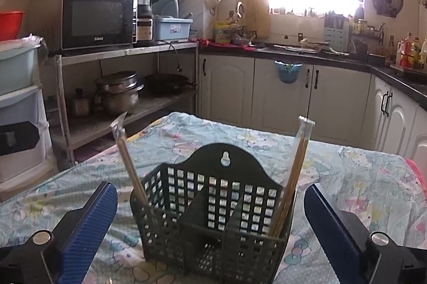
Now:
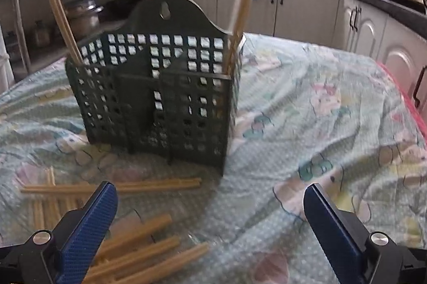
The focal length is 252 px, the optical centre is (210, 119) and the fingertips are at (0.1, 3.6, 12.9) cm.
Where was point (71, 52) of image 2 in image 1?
[135, 188]
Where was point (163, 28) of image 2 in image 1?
[221, 173]
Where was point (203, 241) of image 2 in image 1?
out of view
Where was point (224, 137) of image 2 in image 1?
[271, 275]
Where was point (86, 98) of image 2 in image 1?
[148, 230]
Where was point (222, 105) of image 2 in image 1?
[273, 256]
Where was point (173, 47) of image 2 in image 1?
[230, 190]
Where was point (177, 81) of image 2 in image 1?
[237, 237]
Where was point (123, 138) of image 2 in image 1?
[180, 263]
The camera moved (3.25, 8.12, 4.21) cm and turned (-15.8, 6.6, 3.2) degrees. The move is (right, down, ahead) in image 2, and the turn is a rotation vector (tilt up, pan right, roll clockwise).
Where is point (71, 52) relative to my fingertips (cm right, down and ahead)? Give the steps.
In image 1: (135, 188)
Lens distortion: too large to triangulate
Depth by eye ≈ 22.0 cm
Right of the camera ≈ -14.1 cm
Down from the camera ≈ -6.8 cm
From the fingertips = (right, down, depth) − fingertips = (-14.1, -6.8, 22.0) − (0.1, 3.6, 12.9) = (-14.2, -10.4, 9.1) cm
If I closed now, would that point be between the fingertips? no
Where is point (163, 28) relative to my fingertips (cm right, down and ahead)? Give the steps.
In image 1: (221, 173)
Lens distortion: too large to triangulate
Depth by eye ≈ 25.8 cm
Right of the camera ≈ -5.2 cm
Down from the camera ≈ -9.8 cm
From the fingertips = (right, down, depth) − fingertips = (-5.2, -9.8, 25.8) − (0.1, 3.6, 12.9) = (-5.3, -13.4, 12.9) cm
If I closed now, would that point be between the fingertips? no
